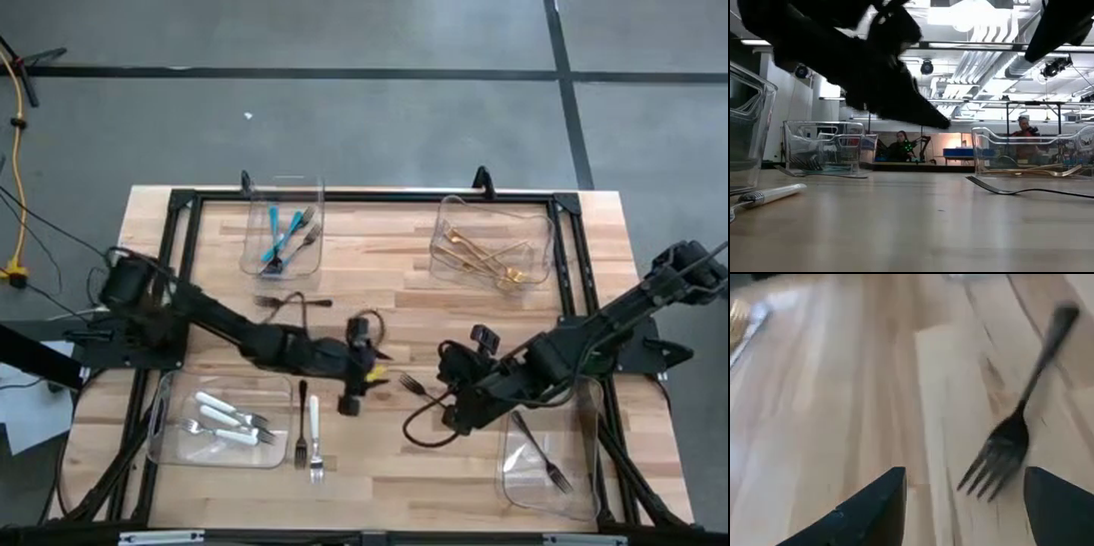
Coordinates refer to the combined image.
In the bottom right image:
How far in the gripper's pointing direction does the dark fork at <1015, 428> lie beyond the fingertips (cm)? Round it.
9 cm.
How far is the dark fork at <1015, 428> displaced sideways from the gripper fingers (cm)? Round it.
Right: 4 cm.
